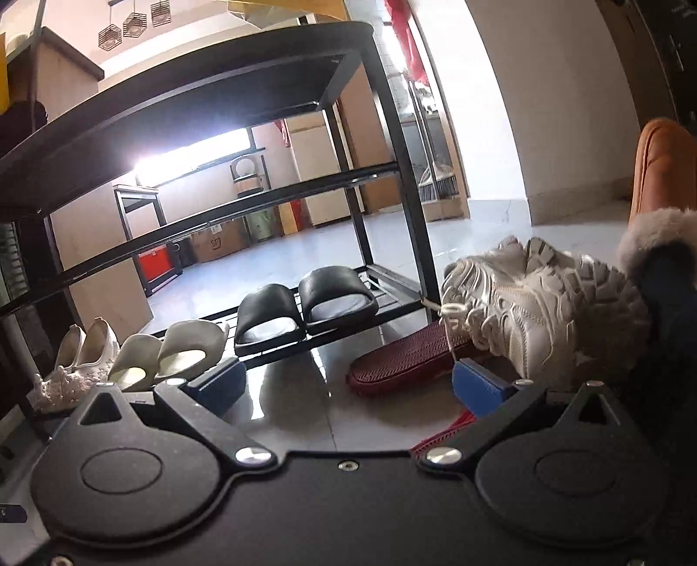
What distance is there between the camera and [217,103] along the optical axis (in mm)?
425

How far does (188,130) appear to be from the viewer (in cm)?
49.4

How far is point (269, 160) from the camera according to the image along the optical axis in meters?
2.885

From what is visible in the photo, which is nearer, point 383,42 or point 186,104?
point 186,104

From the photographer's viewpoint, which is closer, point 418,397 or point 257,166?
point 418,397

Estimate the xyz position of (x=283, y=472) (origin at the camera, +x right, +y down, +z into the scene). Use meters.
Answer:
(-0.013, 0.034, 0.052)

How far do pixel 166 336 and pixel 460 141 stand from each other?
3.923 ft

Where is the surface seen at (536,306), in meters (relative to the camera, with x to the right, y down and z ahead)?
(0.135, 0.012, 0.210)

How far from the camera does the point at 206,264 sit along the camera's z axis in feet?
8.118

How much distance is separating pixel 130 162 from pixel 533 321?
0.707 m

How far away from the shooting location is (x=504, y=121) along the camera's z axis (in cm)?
85.7

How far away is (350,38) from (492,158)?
0.836 m

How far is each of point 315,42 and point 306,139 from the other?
2.330 m

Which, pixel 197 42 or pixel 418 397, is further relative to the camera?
pixel 197 42

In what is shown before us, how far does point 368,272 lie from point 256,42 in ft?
1.662

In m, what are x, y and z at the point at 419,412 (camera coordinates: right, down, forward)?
(0.069, 0.126, 0.309)

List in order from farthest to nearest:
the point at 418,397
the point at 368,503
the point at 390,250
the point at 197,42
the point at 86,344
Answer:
1. the point at 197,42
2. the point at 390,250
3. the point at 86,344
4. the point at 418,397
5. the point at 368,503

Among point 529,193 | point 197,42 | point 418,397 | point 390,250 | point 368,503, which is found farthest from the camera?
point 197,42

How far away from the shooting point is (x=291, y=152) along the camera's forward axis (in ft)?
8.738

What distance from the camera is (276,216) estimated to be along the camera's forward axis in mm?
2865

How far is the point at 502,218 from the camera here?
104.3 cm

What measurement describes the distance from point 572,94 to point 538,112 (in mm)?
247

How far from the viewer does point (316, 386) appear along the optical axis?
40.9cm
